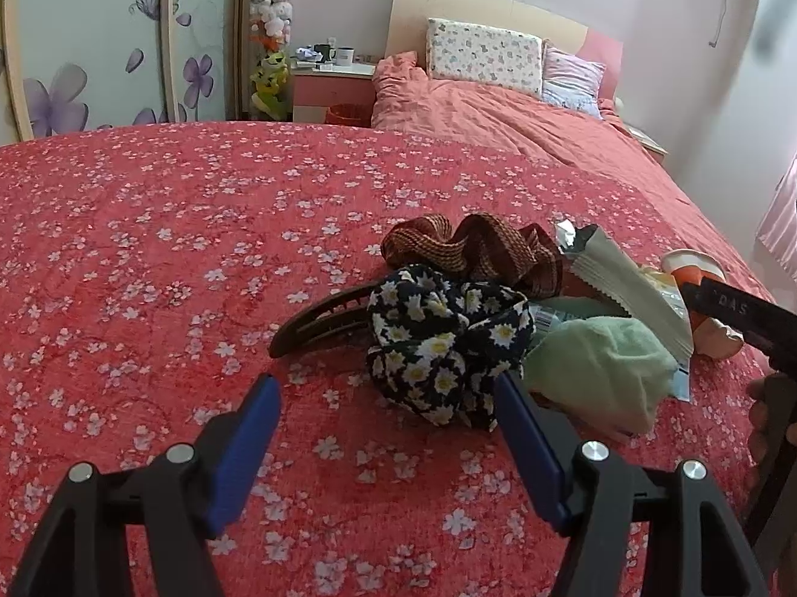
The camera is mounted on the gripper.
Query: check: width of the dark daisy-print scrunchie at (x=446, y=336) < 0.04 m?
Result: no
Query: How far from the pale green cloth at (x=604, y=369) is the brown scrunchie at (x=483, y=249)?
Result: around 0.075 m
